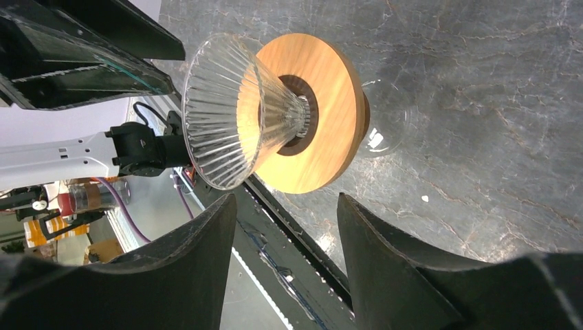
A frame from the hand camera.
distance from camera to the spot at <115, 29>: 190 millimetres
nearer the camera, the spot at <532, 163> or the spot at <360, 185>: The spot at <532, 163>
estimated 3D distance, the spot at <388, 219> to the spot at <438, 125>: 117 millimetres
